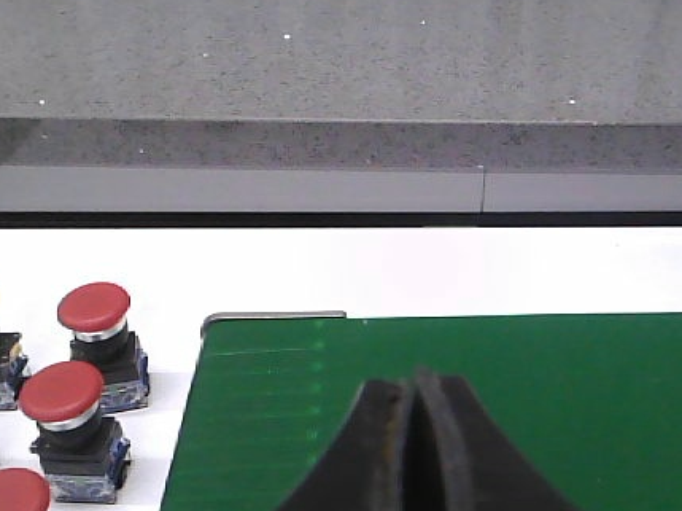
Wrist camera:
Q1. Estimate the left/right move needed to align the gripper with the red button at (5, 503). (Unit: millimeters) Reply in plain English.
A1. Laterally, the red button at (5, 503) lies away from the gripper tips by 167 mm left.

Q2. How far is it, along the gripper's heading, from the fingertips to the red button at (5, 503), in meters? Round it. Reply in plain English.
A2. The forward distance from the fingertips along the tool axis to the red button at (5, 503) is 0.18 m.

